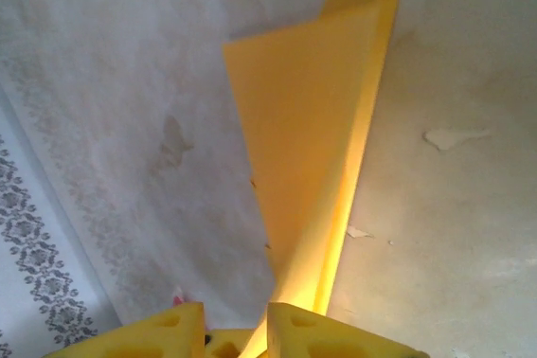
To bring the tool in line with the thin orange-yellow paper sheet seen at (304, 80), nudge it right.
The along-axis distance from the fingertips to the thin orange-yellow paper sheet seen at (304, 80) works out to 6.2cm.
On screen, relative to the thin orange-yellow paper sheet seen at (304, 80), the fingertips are lower.
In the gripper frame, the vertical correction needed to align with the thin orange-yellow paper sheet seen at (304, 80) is 4.7cm up.
